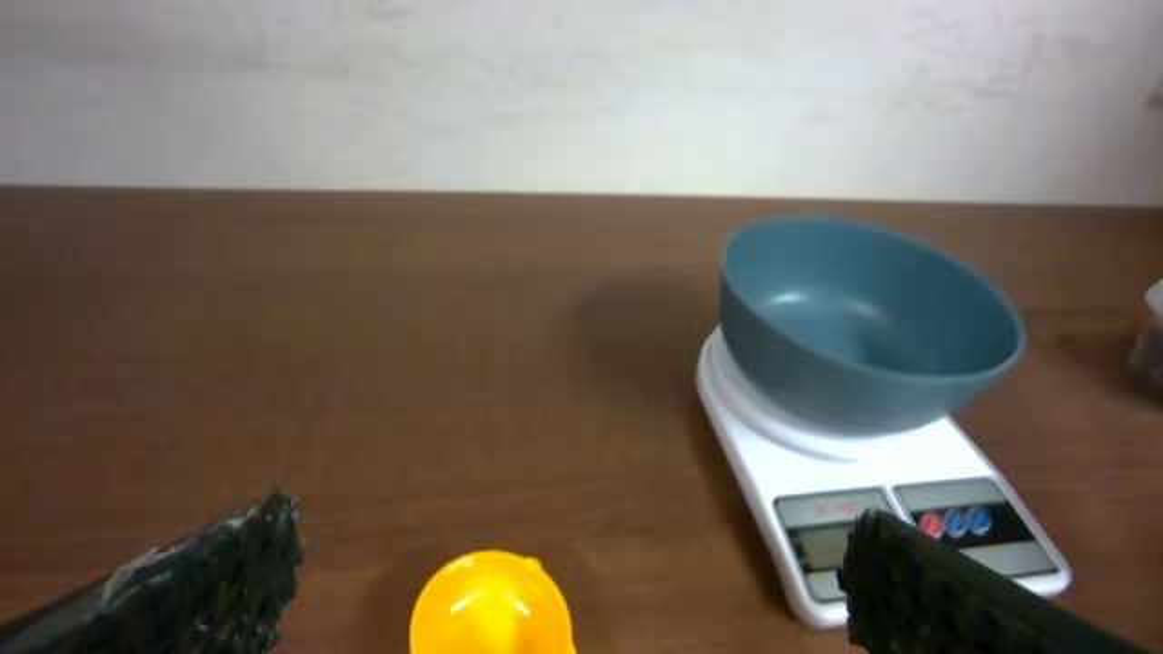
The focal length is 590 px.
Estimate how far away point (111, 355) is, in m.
0.378
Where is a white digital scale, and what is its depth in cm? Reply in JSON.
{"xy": [818, 475], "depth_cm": 32.8}
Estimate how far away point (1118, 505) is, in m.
0.363
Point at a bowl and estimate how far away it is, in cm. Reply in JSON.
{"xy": [874, 333], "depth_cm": 40.9}
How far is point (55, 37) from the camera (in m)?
0.483
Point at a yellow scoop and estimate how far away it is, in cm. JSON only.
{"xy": [491, 609], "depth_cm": 25.2}
